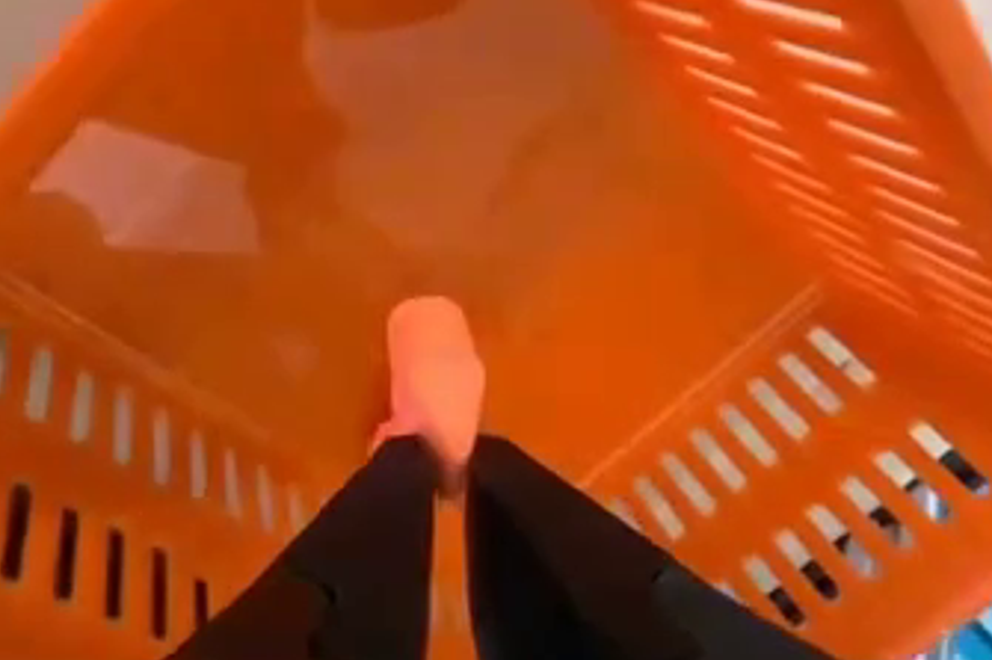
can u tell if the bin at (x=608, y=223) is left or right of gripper Right
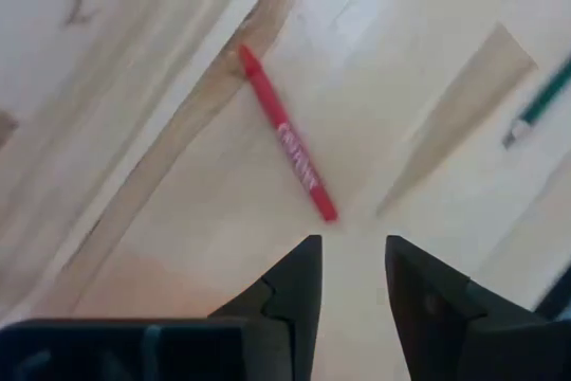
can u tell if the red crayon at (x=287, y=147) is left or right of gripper Left
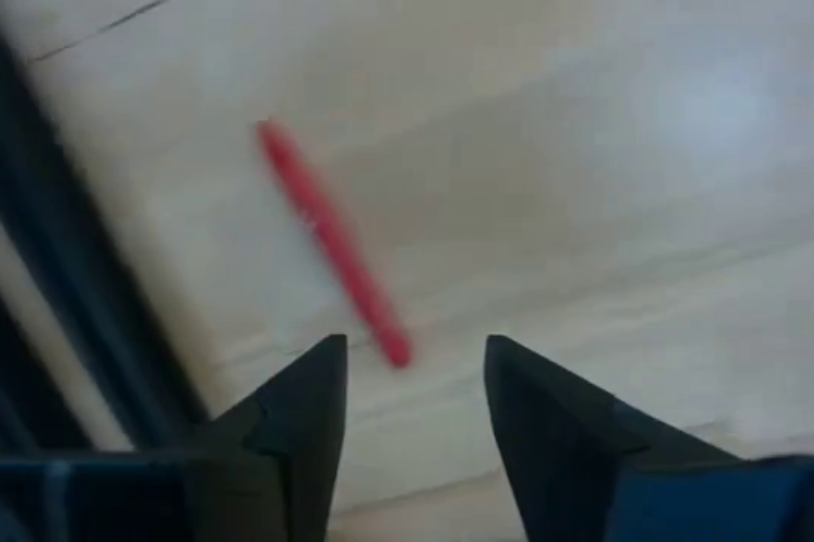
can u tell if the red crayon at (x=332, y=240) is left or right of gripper Left
